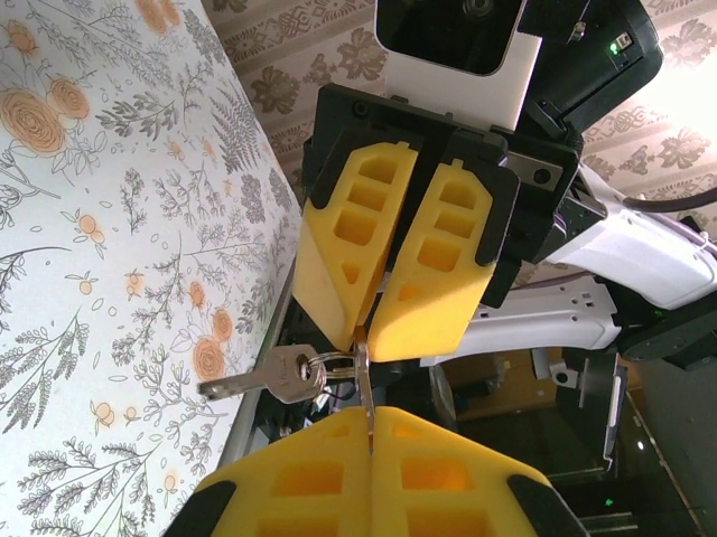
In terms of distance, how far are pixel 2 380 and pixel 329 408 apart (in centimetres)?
39.0

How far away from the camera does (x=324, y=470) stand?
0.235ft

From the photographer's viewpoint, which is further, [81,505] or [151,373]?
[151,373]

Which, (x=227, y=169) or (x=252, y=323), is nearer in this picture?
(x=252, y=323)

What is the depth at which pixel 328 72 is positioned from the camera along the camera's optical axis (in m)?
0.600

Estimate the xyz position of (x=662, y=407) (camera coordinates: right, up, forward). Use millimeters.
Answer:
(2861, -1322, 4113)

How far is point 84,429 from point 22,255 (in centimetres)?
9.9

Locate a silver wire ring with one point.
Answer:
(336, 363)

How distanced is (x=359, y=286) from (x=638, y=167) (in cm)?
70.9

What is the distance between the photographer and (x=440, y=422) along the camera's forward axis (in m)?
0.780

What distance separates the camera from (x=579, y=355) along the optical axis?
89.1 cm

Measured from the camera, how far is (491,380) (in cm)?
494.8

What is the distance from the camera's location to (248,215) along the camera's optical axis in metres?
0.488

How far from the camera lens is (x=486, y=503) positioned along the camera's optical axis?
0.058m

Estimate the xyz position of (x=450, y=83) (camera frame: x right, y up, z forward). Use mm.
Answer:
(30, 62, 145)

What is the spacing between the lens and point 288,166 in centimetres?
68.3

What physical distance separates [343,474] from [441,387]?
848 millimetres

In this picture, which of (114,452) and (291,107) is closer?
(114,452)
